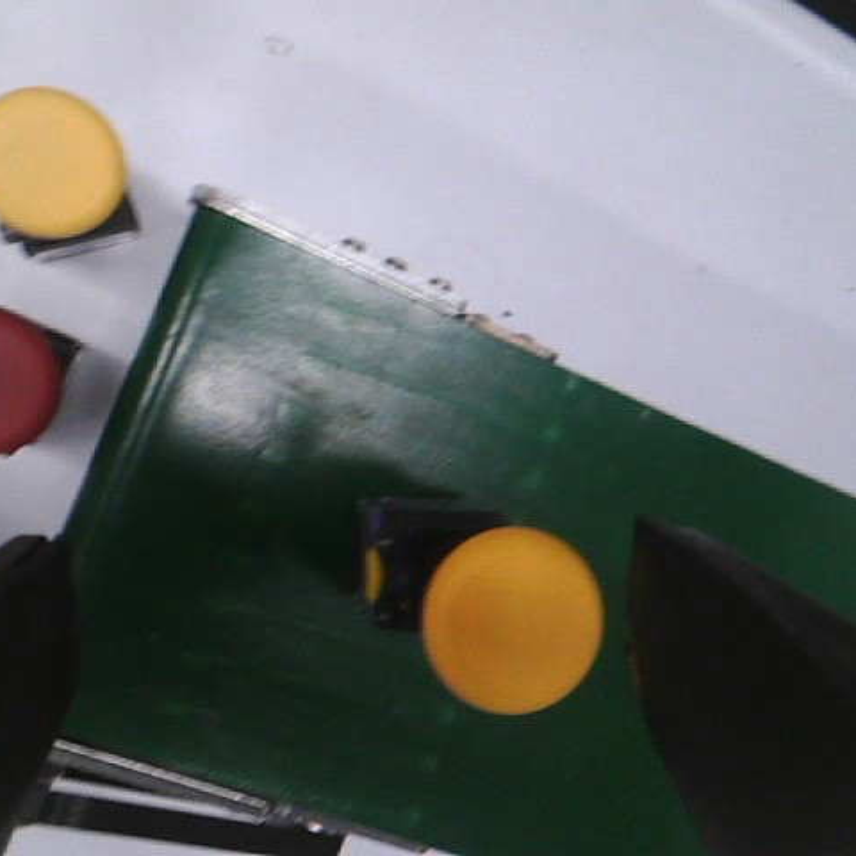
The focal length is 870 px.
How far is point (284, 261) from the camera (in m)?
0.239
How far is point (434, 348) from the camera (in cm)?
25.0
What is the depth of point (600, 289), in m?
0.335
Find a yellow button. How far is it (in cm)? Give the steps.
Location: (49, 161)
Edge pixels: (48, 88), (48, 238)
Size in the image = 238 − 88 = 150 px
Actual size ≈ 3.7 cm
Depth = focal length × actual size ÷ size in the image = 870 × 3.7 ÷ 150 = 21.5 cm
